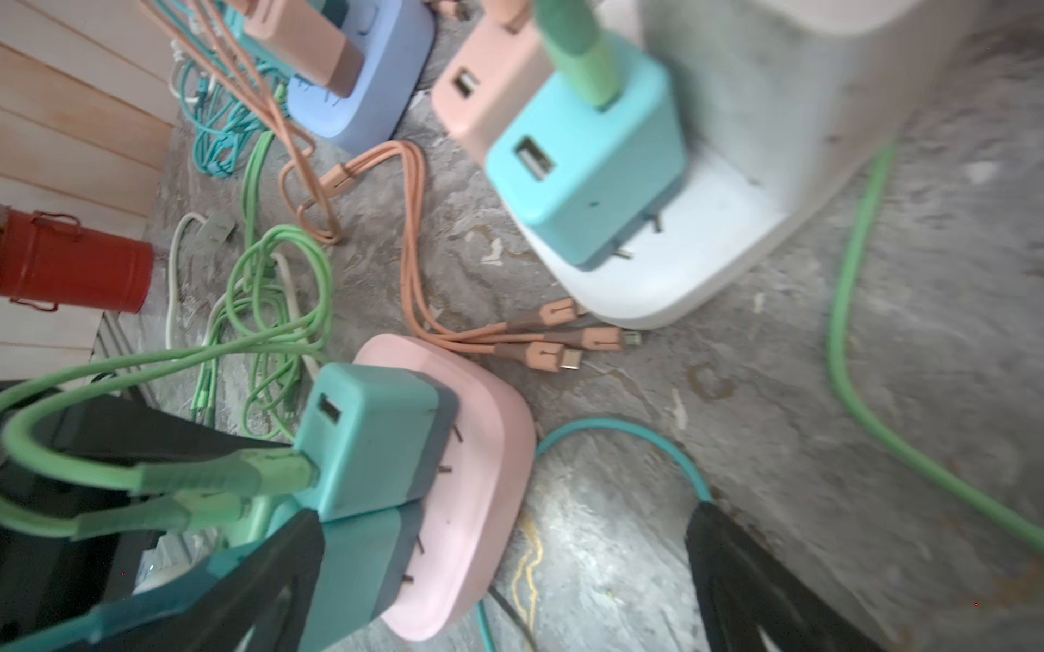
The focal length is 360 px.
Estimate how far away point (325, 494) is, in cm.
10.7
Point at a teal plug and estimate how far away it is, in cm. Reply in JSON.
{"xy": [378, 417], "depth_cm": 11.0}
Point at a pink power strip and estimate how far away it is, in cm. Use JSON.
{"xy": [473, 503], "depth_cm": 12.9}
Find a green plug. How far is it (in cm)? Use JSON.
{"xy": [574, 37], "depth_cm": 6.1}
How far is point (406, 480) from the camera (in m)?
0.13
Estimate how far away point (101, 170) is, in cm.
50.8
